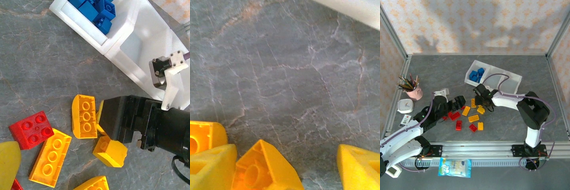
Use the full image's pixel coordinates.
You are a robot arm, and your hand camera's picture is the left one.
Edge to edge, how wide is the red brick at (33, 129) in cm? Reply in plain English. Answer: I'd say 4.4 cm.
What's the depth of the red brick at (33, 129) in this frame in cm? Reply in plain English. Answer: I'd estimate 18.6 cm.
